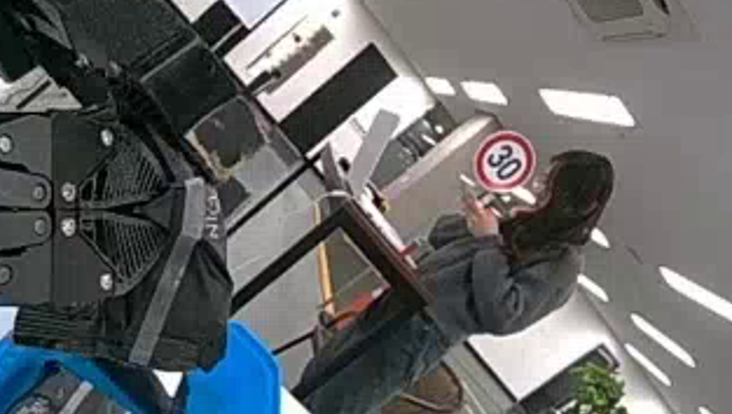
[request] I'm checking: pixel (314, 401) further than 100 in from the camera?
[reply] No
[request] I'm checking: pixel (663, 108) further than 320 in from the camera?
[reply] No
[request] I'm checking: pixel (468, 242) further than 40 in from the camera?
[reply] Yes
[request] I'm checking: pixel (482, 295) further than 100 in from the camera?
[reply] No
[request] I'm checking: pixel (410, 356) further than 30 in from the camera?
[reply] Yes
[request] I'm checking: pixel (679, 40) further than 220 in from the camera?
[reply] No
